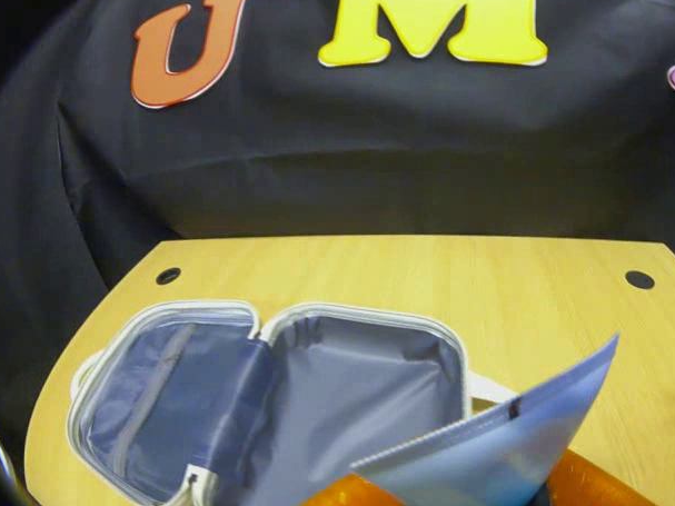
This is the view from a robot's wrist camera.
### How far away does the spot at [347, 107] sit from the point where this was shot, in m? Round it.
0.51 meters

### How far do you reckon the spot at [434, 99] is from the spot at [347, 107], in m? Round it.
0.13 meters

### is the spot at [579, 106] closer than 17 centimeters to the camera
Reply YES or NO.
NO

